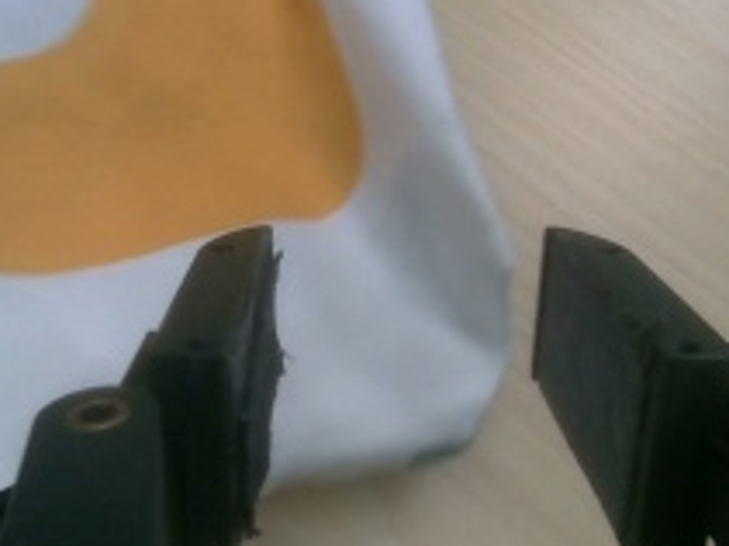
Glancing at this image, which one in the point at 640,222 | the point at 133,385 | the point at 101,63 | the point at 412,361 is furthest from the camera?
the point at 640,222

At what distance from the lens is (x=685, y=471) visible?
76 millimetres

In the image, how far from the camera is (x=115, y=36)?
9.19 inches

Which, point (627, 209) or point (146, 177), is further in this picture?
point (627, 209)

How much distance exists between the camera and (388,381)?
0.198 m

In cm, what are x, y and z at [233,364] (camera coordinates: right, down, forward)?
(-1.3, 0.9, 7.4)

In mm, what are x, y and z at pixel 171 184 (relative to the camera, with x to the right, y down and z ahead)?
(-57, -26, 218)

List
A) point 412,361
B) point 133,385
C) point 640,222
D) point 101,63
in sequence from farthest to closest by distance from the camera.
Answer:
point 640,222 → point 101,63 → point 412,361 → point 133,385

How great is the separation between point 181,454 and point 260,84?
0.177m

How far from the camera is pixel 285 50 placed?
9.33 inches

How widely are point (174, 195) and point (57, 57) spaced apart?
6.1 cm

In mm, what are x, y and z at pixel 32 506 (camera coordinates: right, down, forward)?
(-26, 18, 58)

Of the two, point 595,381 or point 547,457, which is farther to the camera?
point 547,457

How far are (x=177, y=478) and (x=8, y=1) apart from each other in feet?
0.700

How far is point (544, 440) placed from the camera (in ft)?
0.705

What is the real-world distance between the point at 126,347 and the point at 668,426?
0.150m

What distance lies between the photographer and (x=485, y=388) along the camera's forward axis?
203 millimetres

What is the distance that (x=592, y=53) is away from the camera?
29.4 centimetres

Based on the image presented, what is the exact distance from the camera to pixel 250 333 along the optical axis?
8.2 centimetres

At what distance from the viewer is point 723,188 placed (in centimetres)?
27.3

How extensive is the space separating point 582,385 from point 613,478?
1.2 cm

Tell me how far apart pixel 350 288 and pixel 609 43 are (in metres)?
0.167

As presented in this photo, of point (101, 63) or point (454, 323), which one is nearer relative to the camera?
point (454, 323)
